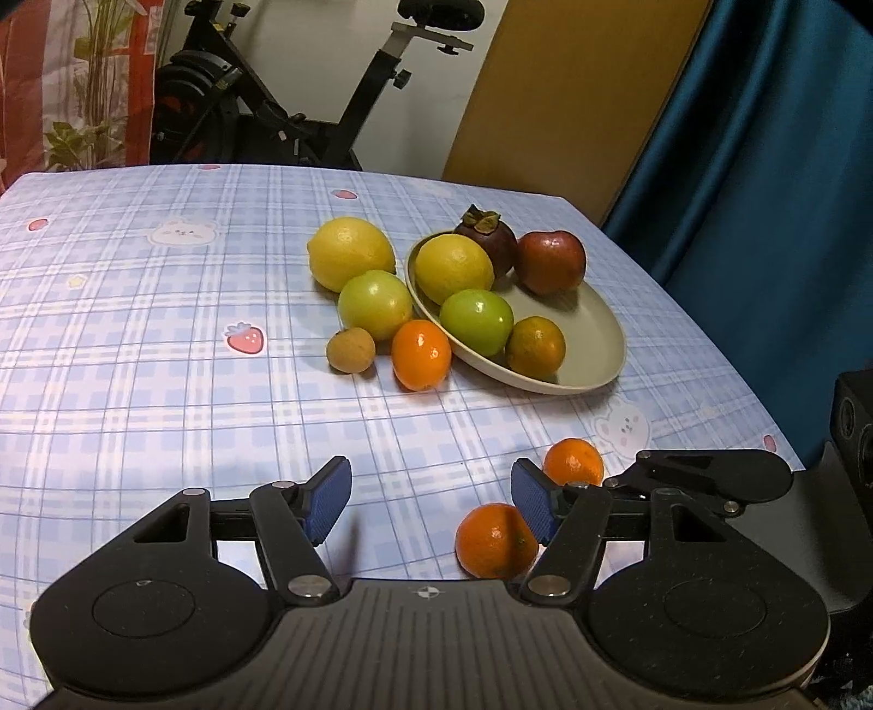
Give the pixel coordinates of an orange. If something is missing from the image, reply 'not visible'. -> 420,354
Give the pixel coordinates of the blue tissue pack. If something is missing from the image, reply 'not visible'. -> not visible
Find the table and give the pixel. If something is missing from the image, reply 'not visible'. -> 136,327
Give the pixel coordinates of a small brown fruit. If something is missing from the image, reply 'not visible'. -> 351,349
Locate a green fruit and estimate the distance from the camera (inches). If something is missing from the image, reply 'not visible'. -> 375,304, 10 in
